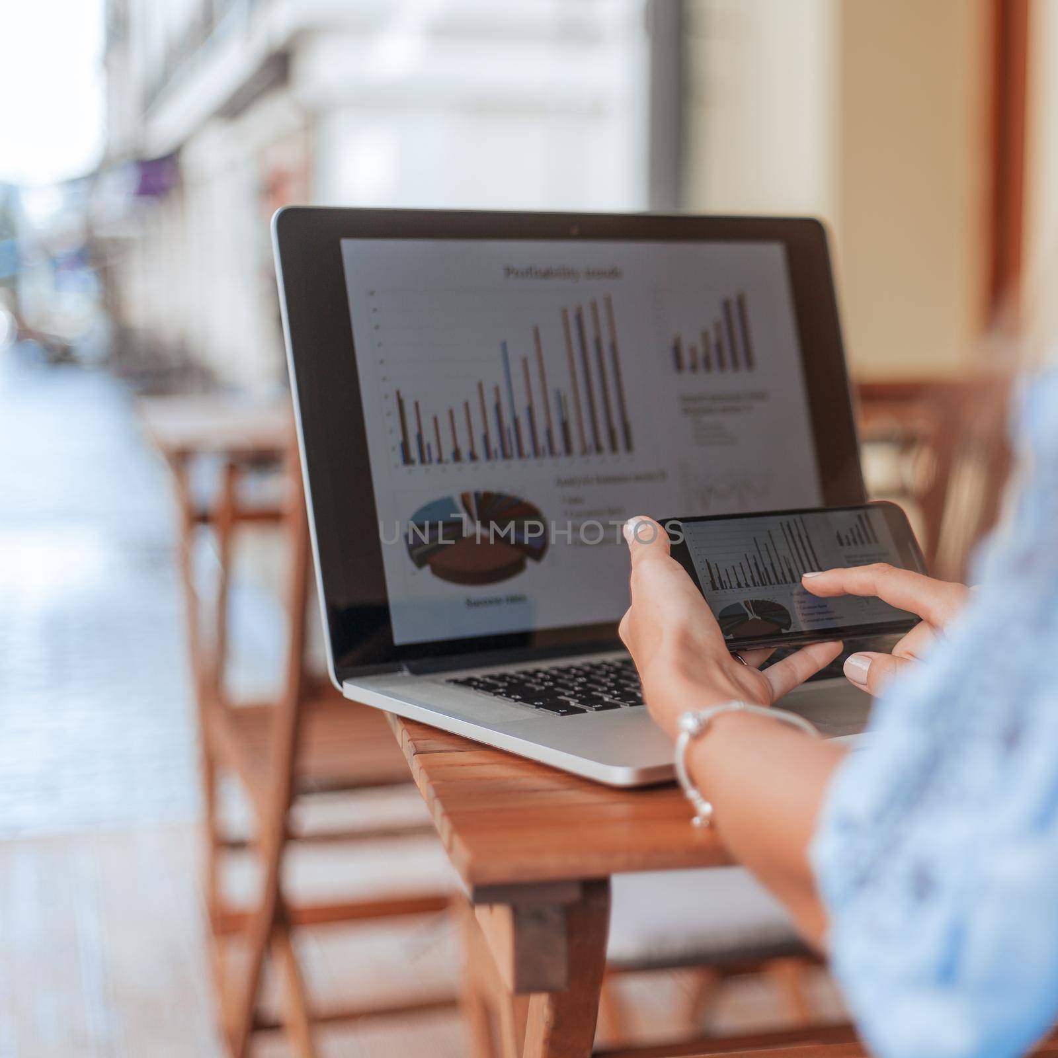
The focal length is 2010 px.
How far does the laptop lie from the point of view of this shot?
47.3 inches

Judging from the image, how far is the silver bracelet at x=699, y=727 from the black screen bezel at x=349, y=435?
14.1 inches

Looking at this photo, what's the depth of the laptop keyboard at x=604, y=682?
44.2 inches

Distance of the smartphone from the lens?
40.8 inches

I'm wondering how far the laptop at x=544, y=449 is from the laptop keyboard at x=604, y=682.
6.2 inches

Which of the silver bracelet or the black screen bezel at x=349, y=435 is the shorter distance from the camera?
The silver bracelet

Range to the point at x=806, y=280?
51.2 inches

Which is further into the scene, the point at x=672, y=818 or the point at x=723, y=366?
The point at x=723, y=366

